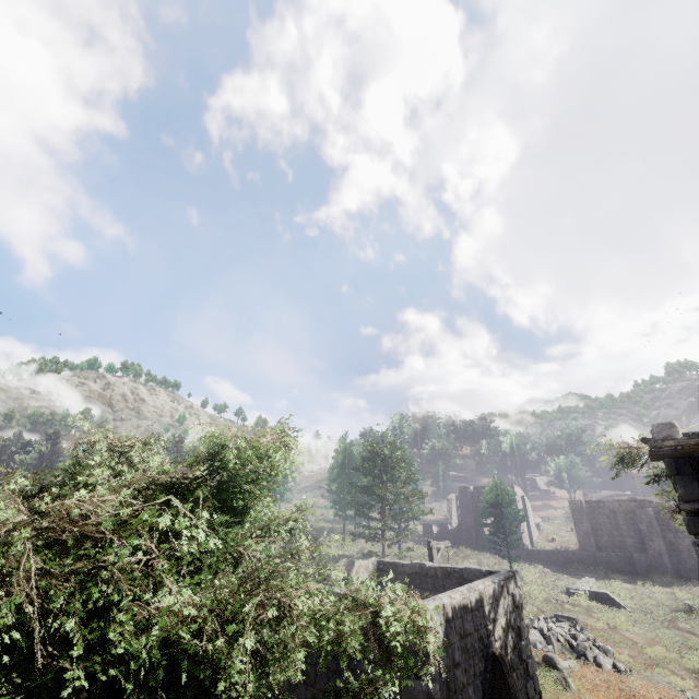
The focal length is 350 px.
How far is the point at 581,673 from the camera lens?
1455cm

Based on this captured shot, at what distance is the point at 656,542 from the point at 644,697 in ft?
73.5

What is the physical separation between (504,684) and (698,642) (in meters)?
19.6

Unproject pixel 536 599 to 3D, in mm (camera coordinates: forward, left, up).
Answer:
(23141, -12402, -16524)

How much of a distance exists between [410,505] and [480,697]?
17157 mm

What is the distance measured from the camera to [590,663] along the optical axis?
15.6m

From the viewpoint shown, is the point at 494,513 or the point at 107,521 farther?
the point at 494,513

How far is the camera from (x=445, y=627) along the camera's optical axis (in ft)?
25.5

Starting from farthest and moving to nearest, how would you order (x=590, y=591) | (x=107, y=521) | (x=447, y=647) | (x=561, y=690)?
(x=590, y=591) → (x=561, y=690) → (x=447, y=647) → (x=107, y=521)

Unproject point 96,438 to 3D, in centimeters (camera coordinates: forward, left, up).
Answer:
(597, 432, -152)

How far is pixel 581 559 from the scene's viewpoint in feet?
107

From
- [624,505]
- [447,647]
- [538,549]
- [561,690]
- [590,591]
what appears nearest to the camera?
[447,647]

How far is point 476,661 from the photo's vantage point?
8.34 meters

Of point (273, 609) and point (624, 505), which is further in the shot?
point (624, 505)

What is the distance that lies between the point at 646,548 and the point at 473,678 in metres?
33.4

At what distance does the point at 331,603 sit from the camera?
4223 mm

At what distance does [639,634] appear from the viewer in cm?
1933

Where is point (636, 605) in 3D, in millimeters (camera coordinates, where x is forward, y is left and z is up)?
(24000, -19688, -17587)

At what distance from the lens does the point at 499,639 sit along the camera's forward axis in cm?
944

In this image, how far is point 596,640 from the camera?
18.1m

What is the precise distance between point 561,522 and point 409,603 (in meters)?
55.5

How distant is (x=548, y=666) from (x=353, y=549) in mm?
23130

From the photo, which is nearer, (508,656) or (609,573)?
(508,656)
